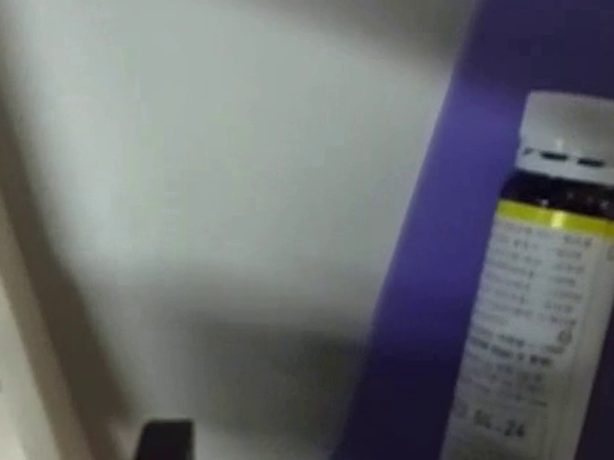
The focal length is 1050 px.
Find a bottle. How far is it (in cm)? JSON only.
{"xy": [561, 211], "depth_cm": 17.9}
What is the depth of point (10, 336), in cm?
17.3
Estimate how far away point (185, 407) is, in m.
0.21
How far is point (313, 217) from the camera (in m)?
0.20
